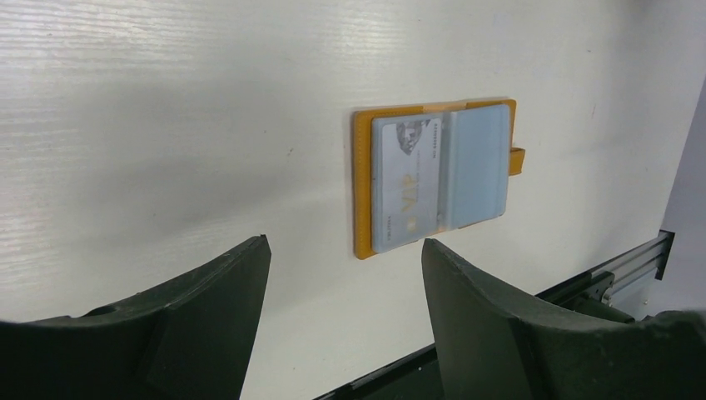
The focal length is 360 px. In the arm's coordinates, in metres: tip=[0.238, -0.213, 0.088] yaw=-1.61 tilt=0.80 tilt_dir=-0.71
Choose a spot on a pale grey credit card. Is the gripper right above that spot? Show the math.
Pale grey credit card: at (405, 135)
Spot straight below the gripper: (277, 197)
Gap right in the image ≈ 0.086 m
Gap up in the image ≈ 0.032 m
Image right, in the arm's axes = (cos(yaw), sin(yaw)) = (cos(-1.61), sin(-1.61)) = (-0.039, -0.999)
Image up, in the arm's axes = (-sin(yaw), cos(yaw)) = (0.999, -0.039)
Move = gap right * image right + gap up * image up = 0.086 * (-0.039, -0.999) + 0.032 * (0.999, -0.039) = (0.029, -0.087) m
New position = tip + move = (0.238, -0.213) + (0.029, -0.087) = (0.267, -0.300) m
Distance to move = sqrt(0.029^2 + (-0.087)^2) = 0.092 m
Lined up (within 0.02 m)? 0.092 >= 0.02, so no
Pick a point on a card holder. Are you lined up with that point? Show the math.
Card holder: at (435, 157)
Spot straight below the gripper: (277, 197)
Gap right in the image ≈ 0.116 m
Gap up in the image ≈ 0.015 m
Image right, in the arm's axes = (cos(yaw), sin(yaw)) = (cos(-1.61), sin(-1.61)) = (-0.039, -0.999)
Image up, in the arm's axes = (-sin(yaw), cos(yaw)) = (0.999, -0.039)
Move = gap right * image right + gap up * image up = 0.116 * (-0.039, -0.999) + 0.015 * (0.999, -0.039) = (0.010, -0.116) m
New position = tip + move = (0.238, -0.213) + (0.010, -0.116) = (0.248, -0.329) m
Distance to move = sqrt(0.010^2 + (-0.116)^2) = 0.116 m
Lined up (within 0.02 m)? 0.116 >= 0.02, so no
